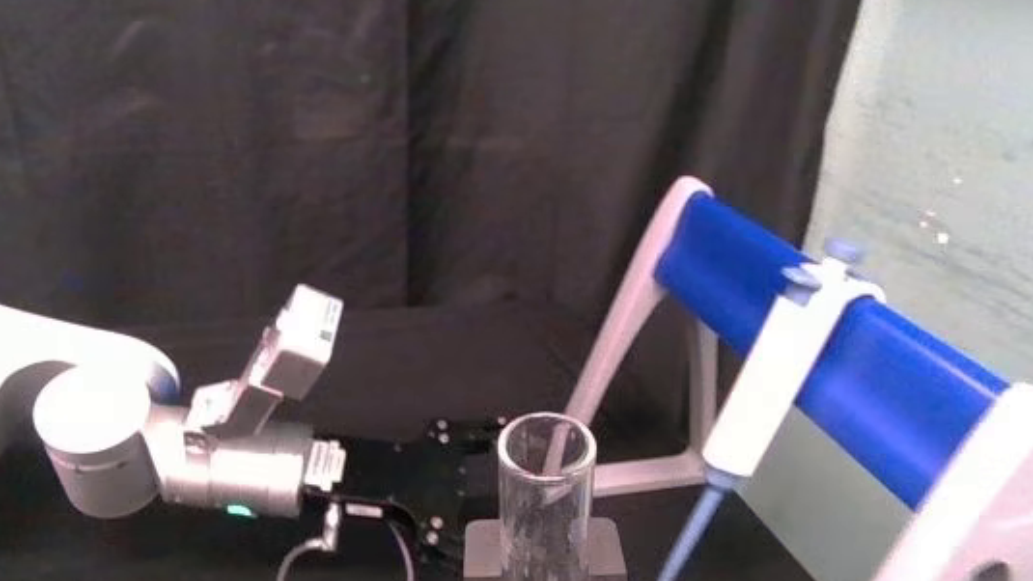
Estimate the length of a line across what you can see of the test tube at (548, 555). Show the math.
Physical size ≈ 1.6 cm
Edge pixels: (501, 555), (587, 555)
Size in the image = 587 − 501 = 86 px
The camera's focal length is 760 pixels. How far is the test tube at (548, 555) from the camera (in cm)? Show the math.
Distance = focal length × physical size / size in the image = 760 × 1.6 / 86 = 14.1 cm
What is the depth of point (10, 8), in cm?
65.9
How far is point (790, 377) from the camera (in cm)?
39.7
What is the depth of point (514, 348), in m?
0.85
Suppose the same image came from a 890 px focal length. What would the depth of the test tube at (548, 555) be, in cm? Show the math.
Distance = focal length × physical size / size in the image = 890 × 1.6 / 86 = 16.6 cm
